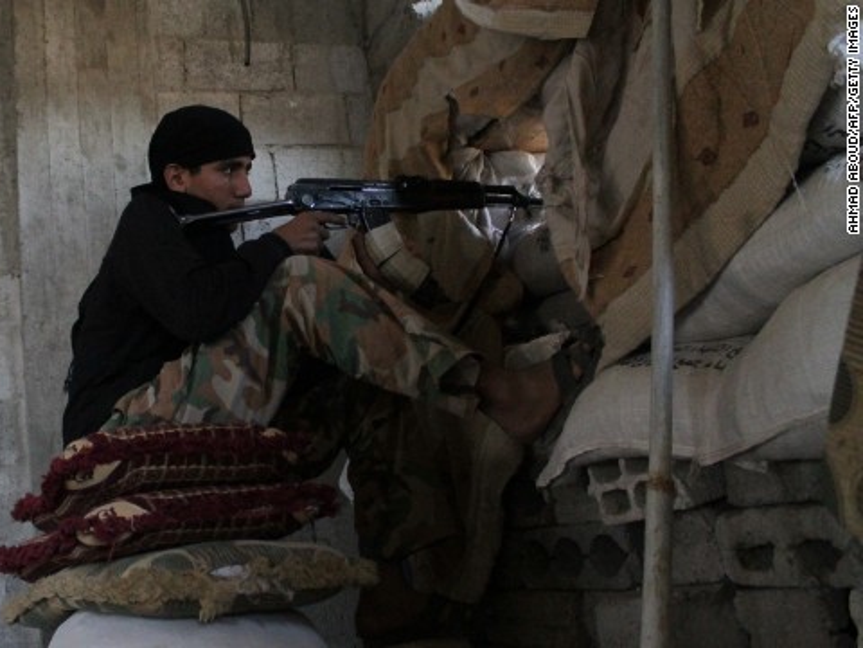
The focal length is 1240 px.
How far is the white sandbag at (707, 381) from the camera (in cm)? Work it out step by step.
Edge pixels: (537, 480), (842, 340)
True size ~ 40.2 cm
Size in the image = sqrt((842 - 537)**2 + (480 - 340)**2) = 336 px
Depth = focal length * true size / size in the image = 1240 * 40.2 / 336 = 148.4 cm
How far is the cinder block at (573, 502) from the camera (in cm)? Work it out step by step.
Edge pixels: (548, 502), (597, 502)
True size ~ 8.3 cm
Size in the image = 597 - 548 = 49 px
Depth = focal length * true size / size in the image = 1240 * 8.3 / 49 = 210.0 cm
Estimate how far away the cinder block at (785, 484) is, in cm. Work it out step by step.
Edge pixels: (725, 484), (830, 482)
True size ~ 13.5 cm
Size in the image = sqrt((830 - 725)**2 + (484 - 482)**2) = 105 px
Depth = focal length * true size / size in the image = 1240 * 13.5 / 105 = 159.4 cm
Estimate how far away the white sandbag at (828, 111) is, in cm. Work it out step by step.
Edge pixels: (843, 31), (811, 170)
True size ~ 16.9 cm
Size in the image = sqrt((843 - 811)**2 + (170 - 31)**2) = 143 px
Depth = focal length * true size / size in the image = 1240 * 16.9 / 143 = 146.5 cm
